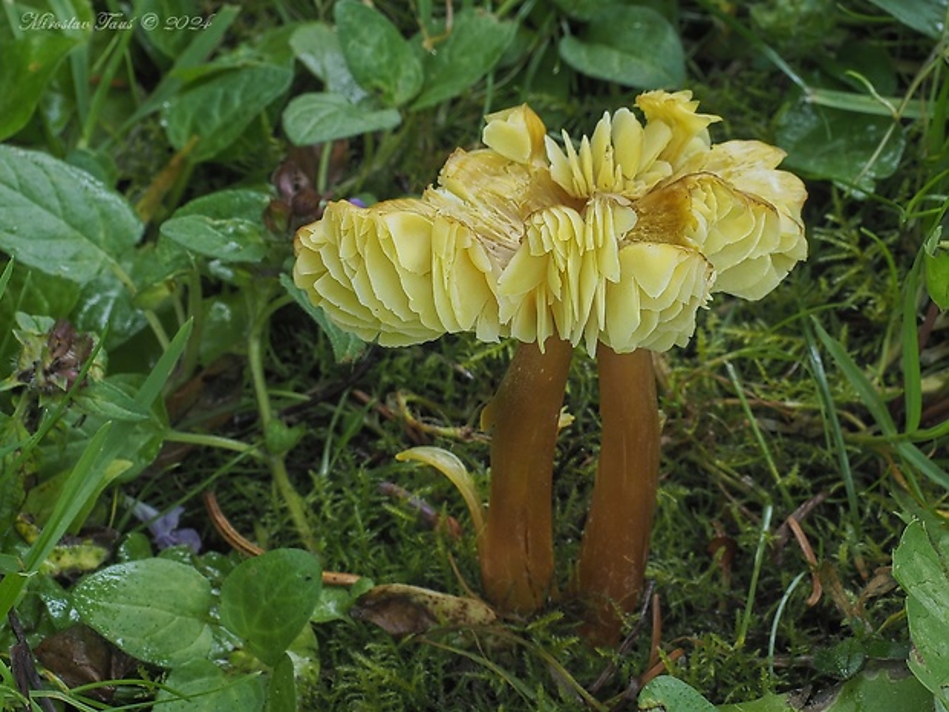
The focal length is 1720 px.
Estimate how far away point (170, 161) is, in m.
0.308
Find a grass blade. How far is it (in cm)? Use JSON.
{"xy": [833, 426], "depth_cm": 26.9}
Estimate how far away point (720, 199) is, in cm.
20.4
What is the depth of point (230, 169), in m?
0.317
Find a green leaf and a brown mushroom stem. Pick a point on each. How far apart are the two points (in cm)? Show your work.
Green leaf: at (149, 610), depth ≈ 23.4 cm
Brown mushroom stem: at (620, 492), depth ≈ 23.5 cm
Gap in the image plane ≈ 6.6 cm
Depth gap = 23.5 − 23.4 = 0.1 cm
Distance = √(gap in the image plane² + depth gap²) = √(6.6² + 0.1²) = 6.6 cm
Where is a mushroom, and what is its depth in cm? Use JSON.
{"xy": [565, 294], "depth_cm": 20.1}
